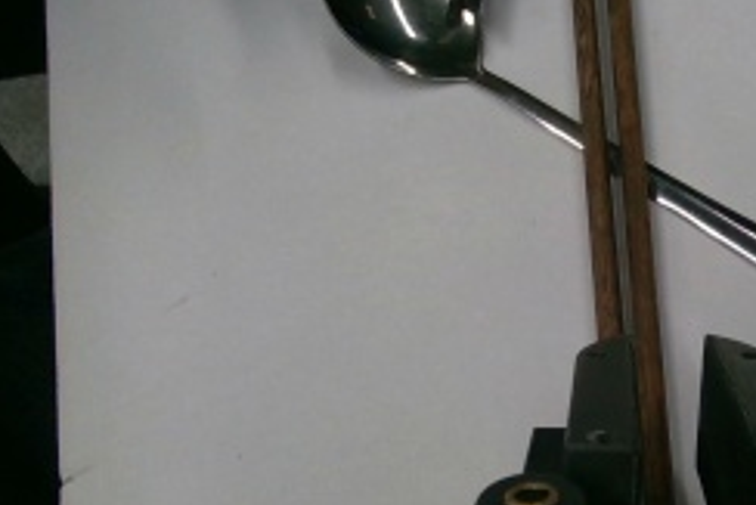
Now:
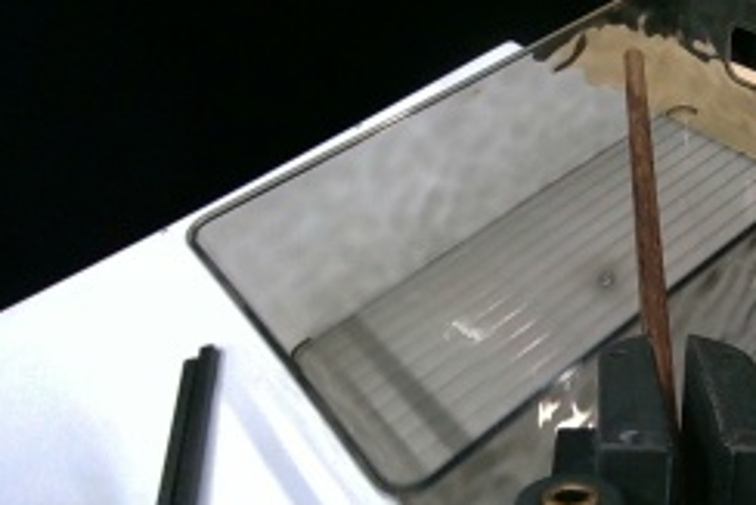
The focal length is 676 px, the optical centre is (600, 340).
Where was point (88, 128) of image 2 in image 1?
out of view
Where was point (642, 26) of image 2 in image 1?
out of view
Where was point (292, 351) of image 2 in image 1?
out of view
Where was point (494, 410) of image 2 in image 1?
out of view
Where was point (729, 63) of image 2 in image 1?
out of view
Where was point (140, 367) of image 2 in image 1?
out of view
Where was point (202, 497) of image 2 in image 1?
out of view
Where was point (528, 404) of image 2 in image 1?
out of view
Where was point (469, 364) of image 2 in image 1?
out of view
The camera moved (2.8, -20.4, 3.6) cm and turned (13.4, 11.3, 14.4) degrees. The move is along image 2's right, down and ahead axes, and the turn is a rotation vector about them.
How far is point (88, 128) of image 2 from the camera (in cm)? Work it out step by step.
In image 1: out of view, so can't triangulate
Depth ≈ 41.0 cm
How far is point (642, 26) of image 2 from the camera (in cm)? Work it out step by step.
In image 1: out of view, so can't triangulate
Depth ≈ 34.1 cm
